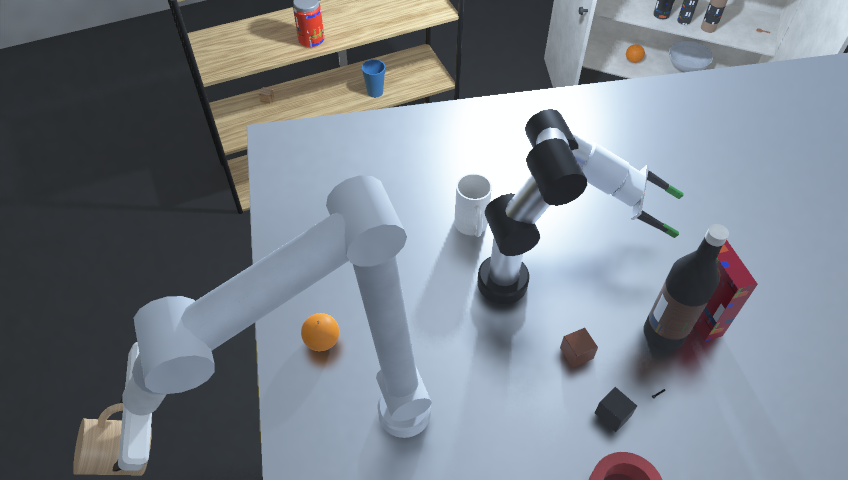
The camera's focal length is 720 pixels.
How far off is the bottle located at (685, 292) from whoever took this picture? The range from the camera to the bottle located at (685, 292) is 1.15 m.
please estimate depth for the cube located at (578, 347) In this image, the depth of the cube located at (578, 347) is roughly 1.24 m.
Which is closest to the camera between the block located at (615, 409) and the mug located at (469, 208)? Between the block located at (615, 409) and the mug located at (469, 208), the one that comes first in depth is the block.
In this picture, how far from the camera is the point at (631, 413)? The point at (631, 413) appears at a camera distance of 1.19 m.
Are the camera and the point at (321, 331) separated by more than 3 m? No.
Tell me how far it is between the cube located at (578, 347) and the point at (822, 263). The direct distance between the cube located at (578, 347) and the point at (822, 263) works out to 0.56 m.
The point at (670, 191) and the point at (426, 423): which is further from the camera? Between the point at (670, 191) and the point at (426, 423), the greater distance from the camera belongs to the point at (670, 191).
Can you tell me which is farther away, the point at (471, 61) or the point at (822, 263)? Of the pair the point at (471, 61) and the point at (822, 263), the one farther out is the point at (471, 61).
